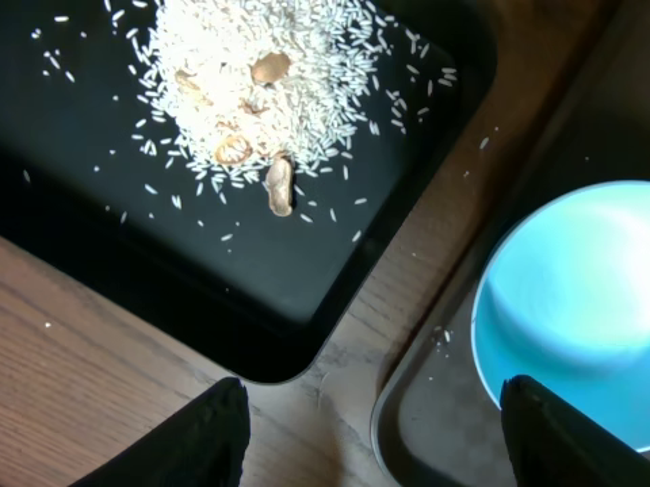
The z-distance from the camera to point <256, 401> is 25.6 cm.
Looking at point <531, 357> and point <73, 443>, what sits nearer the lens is point <531, 357>.
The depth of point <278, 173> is 22.5 cm.
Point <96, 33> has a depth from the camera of 22.8 cm.
